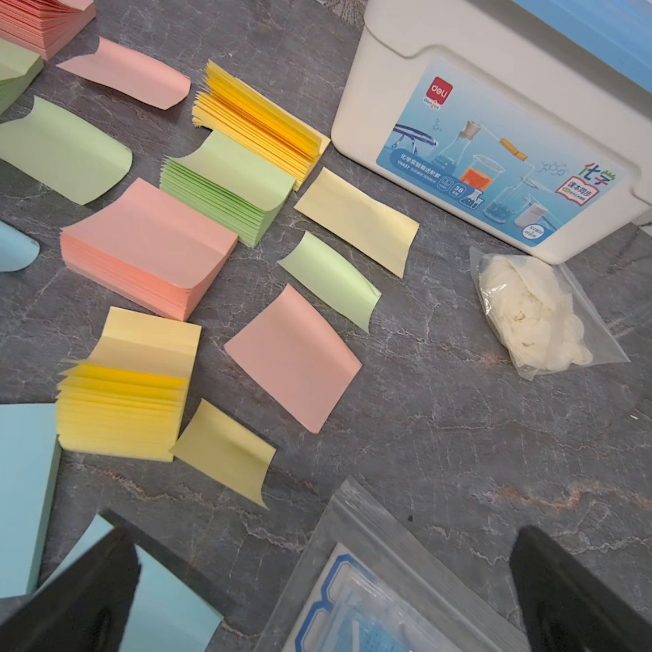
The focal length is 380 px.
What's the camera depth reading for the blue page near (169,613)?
7.3 inches
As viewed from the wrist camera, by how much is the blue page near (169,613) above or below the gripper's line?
4.3 inches down
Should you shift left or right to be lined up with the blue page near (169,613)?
left
